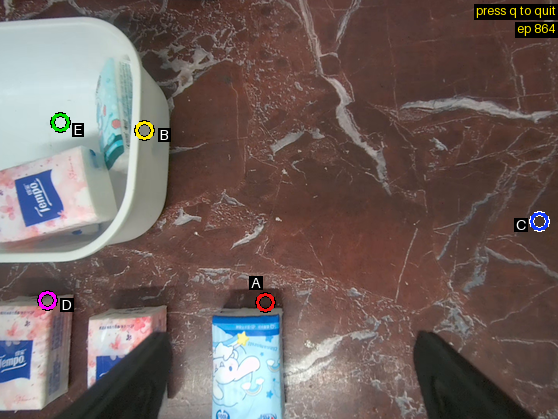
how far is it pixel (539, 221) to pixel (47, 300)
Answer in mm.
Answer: 416
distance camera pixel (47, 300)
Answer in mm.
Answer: 230
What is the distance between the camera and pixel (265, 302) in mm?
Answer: 229
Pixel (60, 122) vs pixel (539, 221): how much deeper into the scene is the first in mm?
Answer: 51
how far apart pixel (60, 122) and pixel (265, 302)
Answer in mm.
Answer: 252
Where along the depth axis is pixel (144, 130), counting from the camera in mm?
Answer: 189
